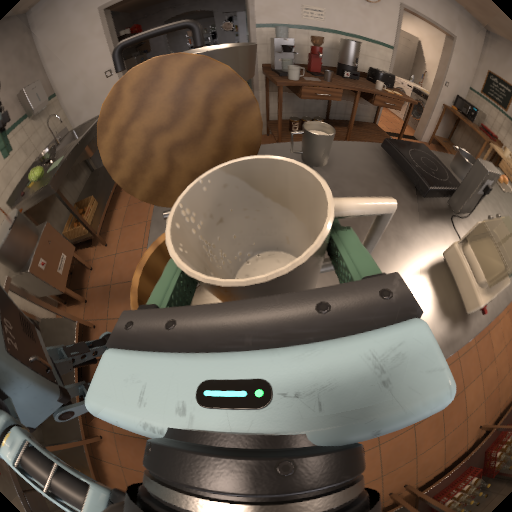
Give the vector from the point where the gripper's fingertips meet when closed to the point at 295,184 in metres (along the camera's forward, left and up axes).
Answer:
(-0.025, -0.023, 0.028)

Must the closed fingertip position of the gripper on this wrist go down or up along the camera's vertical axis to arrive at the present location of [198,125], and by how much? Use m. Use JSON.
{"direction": "up", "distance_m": 0.126}

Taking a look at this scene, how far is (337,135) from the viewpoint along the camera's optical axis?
198.7 centimetres

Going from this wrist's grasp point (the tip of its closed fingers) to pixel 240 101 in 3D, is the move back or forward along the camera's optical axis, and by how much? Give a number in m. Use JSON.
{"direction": "forward", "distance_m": 0.029}

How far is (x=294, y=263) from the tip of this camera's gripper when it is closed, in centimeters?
7.6

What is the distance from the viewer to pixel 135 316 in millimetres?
72

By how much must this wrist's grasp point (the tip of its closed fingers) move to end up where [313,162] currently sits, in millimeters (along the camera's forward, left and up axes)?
(509, -198, 308)

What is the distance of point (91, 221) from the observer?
156.3cm

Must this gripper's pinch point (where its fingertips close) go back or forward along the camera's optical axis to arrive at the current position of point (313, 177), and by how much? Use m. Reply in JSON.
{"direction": "back", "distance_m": 0.045}

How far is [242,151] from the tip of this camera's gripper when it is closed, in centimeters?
13.3

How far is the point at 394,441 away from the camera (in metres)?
0.776

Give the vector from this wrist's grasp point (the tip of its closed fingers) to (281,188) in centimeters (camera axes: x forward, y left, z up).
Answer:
(-1.4, -1.5, 2.9)

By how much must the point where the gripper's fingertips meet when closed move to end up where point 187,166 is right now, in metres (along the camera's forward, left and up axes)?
(0.078, 0.086, 0.092)

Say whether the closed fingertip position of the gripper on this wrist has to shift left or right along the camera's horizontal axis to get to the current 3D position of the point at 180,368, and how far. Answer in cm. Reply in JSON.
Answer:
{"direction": "left", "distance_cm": 2.3}

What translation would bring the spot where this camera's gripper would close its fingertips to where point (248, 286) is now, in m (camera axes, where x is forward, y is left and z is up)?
(-0.071, 0.005, -0.029)

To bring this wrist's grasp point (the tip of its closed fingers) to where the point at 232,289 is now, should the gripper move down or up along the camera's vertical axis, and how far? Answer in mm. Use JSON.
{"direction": "down", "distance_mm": 31}

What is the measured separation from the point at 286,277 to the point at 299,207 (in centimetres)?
7.4

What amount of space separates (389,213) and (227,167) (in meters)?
0.103

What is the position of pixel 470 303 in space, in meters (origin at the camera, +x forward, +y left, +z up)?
(0.351, -0.595, -0.132)
